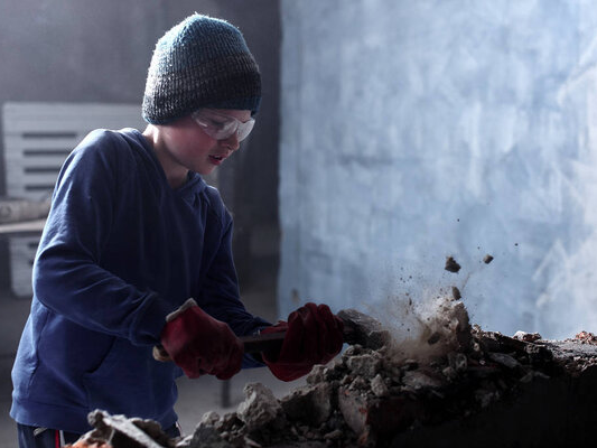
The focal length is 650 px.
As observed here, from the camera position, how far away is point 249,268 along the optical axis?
280 inches

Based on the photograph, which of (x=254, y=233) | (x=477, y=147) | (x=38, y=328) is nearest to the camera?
(x=38, y=328)

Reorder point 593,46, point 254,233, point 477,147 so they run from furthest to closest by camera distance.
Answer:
point 254,233
point 477,147
point 593,46

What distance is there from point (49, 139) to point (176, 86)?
5.57 meters

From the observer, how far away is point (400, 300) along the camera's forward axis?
168 cm

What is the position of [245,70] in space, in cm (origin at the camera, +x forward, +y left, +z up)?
(161, 13, 38)

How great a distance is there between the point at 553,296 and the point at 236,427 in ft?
6.05

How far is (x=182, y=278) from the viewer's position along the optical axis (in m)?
1.73

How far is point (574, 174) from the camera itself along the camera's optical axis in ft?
8.74

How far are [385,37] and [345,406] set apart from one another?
311 cm

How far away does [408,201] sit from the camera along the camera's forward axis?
151 inches

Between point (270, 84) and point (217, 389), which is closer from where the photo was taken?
point (217, 389)

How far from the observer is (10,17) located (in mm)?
6513

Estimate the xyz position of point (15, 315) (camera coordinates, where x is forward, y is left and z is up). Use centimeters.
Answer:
(602, 263, -85)

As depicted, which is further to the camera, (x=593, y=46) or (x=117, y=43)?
(x=117, y=43)

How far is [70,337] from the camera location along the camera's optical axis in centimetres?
156

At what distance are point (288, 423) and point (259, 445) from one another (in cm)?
13

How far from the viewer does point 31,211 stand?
4.41 meters

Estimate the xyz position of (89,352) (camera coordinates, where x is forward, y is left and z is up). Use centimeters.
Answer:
(158, 51, -31)

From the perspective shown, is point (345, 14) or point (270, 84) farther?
point (270, 84)

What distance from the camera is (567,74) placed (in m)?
2.69

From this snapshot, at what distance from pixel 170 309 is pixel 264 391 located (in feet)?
0.95

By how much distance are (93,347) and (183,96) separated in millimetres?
648
